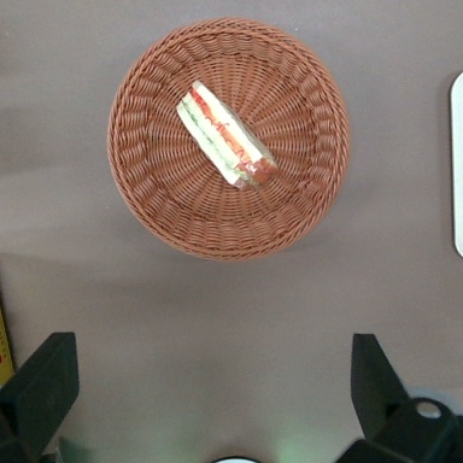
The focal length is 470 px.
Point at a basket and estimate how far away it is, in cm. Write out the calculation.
Position in the image: (152, 185)
Opposite edges: (143, 54), (314, 225)
Size in pixels = √((314 - 143)² + (225 - 54)²) = 242 px
Physical size ≈ 29.2 cm
Distance from the camera = focal length · physical size / size in pixels = 470 · 29.2 / 242 = 56.7 cm
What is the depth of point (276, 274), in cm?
66.0
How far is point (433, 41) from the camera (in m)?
0.597
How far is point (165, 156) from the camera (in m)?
0.613
